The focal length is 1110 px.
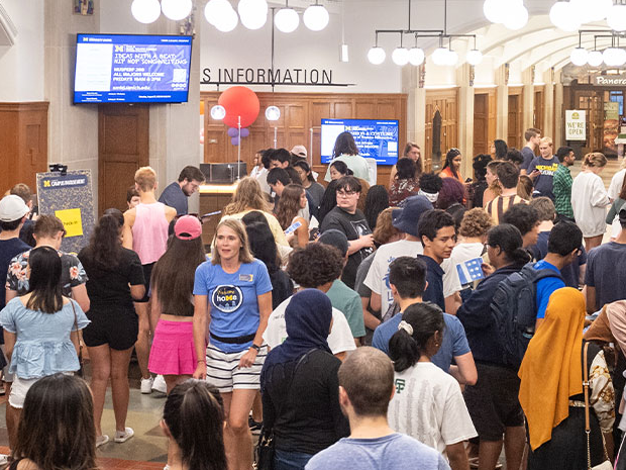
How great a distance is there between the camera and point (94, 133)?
468 inches

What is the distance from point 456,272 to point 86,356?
2.33m

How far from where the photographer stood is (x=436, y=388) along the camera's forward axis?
400 cm

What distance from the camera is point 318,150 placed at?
19.6 m

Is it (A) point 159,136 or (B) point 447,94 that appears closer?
(A) point 159,136

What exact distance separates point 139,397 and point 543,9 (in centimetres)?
1365

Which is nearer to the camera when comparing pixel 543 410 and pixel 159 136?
pixel 543 410

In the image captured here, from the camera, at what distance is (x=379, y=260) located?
6.03 metres

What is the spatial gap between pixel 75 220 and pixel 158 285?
3379 millimetres

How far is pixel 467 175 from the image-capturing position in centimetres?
2279

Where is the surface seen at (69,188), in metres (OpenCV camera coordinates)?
(-2.17, -0.42, 9.84)

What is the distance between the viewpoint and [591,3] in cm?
764

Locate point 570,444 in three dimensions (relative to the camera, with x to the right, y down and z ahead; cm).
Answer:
(102, 83, 447)

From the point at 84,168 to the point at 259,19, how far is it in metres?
3.71

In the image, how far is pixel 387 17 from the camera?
63.0 feet

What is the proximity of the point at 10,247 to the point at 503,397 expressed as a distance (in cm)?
281

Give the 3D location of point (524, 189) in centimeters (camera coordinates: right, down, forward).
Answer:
(166, -36, 871)

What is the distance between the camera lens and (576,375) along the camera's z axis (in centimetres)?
444

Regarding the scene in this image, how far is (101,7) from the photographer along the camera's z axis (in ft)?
38.4

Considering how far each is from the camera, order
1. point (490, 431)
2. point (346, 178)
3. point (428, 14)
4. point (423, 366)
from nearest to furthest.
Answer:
point (423, 366)
point (490, 431)
point (346, 178)
point (428, 14)

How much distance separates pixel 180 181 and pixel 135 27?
385cm

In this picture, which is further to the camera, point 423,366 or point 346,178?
point 346,178

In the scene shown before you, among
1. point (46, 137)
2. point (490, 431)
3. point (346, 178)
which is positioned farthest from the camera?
point (46, 137)
